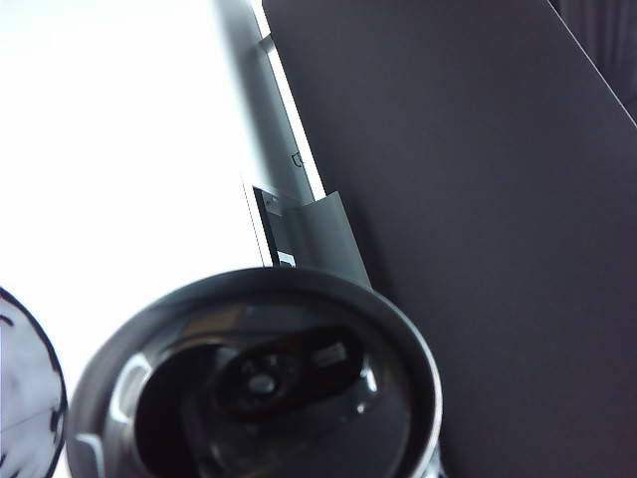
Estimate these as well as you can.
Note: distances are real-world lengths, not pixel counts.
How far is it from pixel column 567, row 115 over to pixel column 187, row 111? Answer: around 0.365 meters
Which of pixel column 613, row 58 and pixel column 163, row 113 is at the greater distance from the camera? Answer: pixel column 613, row 58
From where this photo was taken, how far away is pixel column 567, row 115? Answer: around 0.438 meters
